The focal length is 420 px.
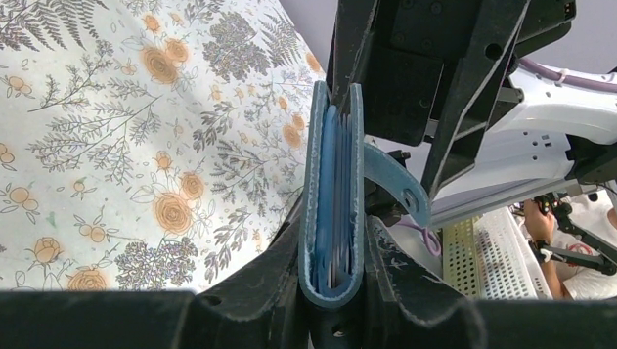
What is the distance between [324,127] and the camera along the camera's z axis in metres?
0.122

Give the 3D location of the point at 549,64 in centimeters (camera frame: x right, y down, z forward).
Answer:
(41.5, -19.0, 68.6)

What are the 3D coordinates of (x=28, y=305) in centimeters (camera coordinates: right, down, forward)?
(-2.2, 1.0, 3.4)

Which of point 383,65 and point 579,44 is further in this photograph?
point 579,44

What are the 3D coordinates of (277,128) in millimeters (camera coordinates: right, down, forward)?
(-43, -66, 613)

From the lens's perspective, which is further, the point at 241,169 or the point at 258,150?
the point at 258,150

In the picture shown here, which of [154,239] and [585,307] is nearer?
[585,307]

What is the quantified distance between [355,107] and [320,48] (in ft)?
2.385

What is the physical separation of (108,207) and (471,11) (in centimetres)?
32.0

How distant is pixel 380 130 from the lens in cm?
23.7

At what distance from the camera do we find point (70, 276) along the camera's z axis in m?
0.326

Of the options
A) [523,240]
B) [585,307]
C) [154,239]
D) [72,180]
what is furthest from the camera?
[523,240]

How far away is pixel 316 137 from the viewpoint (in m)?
0.115

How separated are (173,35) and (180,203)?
21.5 centimetres

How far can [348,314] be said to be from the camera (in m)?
0.095

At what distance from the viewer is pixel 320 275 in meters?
0.096

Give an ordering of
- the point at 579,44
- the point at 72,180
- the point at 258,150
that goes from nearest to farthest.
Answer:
the point at 72,180, the point at 258,150, the point at 579,44

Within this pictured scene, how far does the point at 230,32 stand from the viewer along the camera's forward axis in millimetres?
609

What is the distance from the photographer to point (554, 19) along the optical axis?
252 millimetres

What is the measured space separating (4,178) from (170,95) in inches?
7.57

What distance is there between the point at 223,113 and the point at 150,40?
11.4 centimetres

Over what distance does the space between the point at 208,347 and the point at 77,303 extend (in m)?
0.011

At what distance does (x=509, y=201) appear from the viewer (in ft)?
2.626
